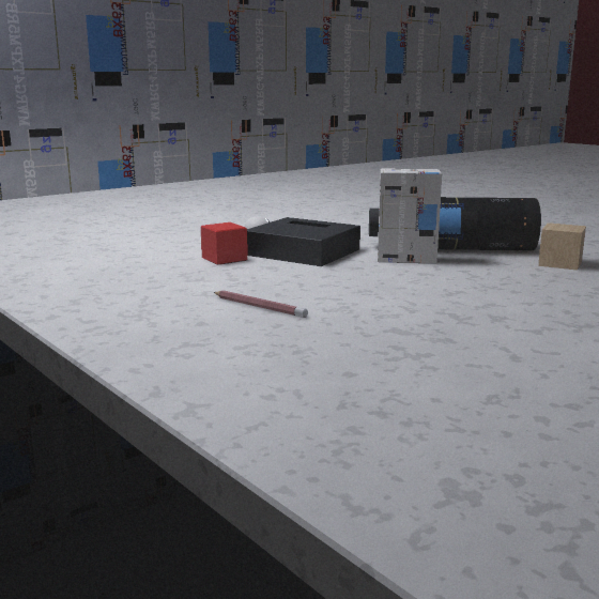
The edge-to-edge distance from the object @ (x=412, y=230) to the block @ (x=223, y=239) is 12.9 centimeters.
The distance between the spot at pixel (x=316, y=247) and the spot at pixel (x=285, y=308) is 15.1 centimeters.
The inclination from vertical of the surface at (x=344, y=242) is 0°.
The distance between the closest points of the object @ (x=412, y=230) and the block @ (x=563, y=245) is 9.7 centimeters.
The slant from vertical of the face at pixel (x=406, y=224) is 0°.
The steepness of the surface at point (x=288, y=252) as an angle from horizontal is 90°.
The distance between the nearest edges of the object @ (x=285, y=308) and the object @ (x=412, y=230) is 17.6 centimeters.
